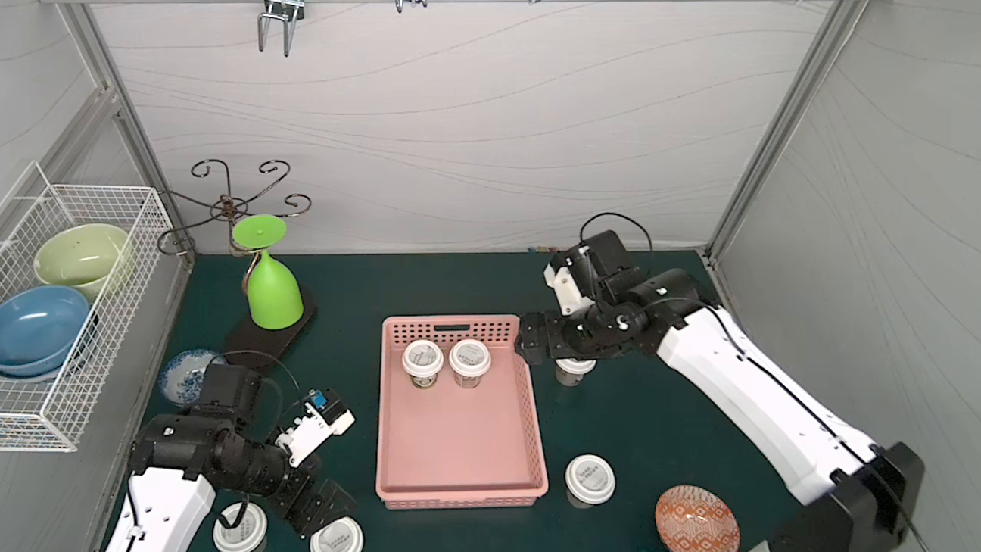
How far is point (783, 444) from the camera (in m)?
0.465
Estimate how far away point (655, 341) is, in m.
0.545
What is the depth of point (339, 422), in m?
0.670
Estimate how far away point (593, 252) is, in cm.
61.2
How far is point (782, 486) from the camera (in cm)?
48.0
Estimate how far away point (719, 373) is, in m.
0.503
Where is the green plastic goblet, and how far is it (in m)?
(274, 297), 0.854 m
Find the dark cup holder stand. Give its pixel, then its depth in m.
(227, 207), 0.851 m
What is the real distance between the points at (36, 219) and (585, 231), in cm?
71.4
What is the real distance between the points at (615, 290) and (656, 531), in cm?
42.6
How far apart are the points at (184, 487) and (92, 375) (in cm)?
24.7
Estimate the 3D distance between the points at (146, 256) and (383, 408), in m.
0.415
